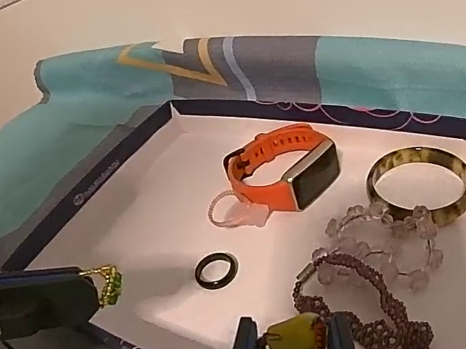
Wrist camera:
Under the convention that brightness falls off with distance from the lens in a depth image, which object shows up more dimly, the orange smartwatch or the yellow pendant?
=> The orange smartwatch.
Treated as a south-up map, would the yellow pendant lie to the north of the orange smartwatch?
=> Yes.
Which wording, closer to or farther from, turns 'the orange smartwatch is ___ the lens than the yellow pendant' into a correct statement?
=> Farther from.
